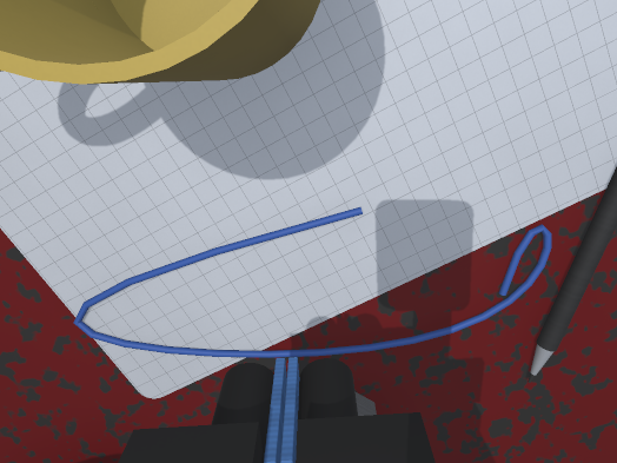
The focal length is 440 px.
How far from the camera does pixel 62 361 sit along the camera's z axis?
0.719ft

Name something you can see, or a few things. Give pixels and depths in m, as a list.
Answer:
- mug (131, 15): 0.162 m
- pen (596, 239): 0.180 m

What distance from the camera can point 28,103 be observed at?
17.7 centimetres

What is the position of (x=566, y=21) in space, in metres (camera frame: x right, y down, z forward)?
(0.098, -0.079, 0.161)

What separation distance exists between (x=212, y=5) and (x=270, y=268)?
0.348ft

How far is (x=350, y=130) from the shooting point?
0.580ft

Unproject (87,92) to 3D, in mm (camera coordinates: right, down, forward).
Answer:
(-85, -54, 175)

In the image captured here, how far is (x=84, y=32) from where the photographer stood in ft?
0.40

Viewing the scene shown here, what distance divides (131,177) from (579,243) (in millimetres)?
199

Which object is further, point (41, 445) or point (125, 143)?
point (41, 445)

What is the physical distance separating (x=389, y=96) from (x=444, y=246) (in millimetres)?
70

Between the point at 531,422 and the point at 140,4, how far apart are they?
0.869 ft

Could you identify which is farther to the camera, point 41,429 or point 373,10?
point 41,429

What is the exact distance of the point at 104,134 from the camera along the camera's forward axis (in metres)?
0.18

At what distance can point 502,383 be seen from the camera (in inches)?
8.58

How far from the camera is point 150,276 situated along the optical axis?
0.20 metres

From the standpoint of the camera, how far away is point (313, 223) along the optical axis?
0.19m
